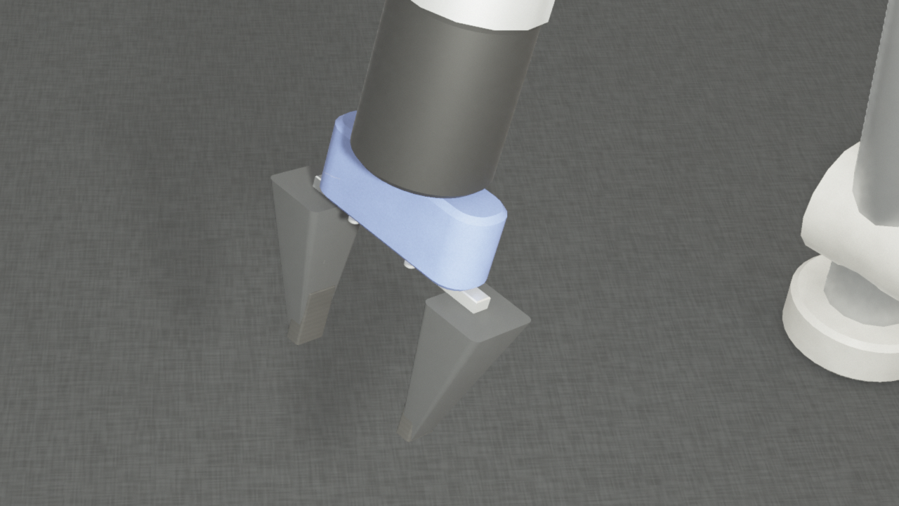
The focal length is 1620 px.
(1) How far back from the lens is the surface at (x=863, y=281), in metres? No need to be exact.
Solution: about 1.10 m
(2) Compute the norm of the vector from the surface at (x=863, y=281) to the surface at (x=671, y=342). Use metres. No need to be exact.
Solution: about 0.14 m
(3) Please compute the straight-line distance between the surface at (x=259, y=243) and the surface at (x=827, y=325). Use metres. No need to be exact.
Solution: about 0.41 m
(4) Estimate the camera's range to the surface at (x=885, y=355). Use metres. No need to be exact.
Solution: about 1.11 m
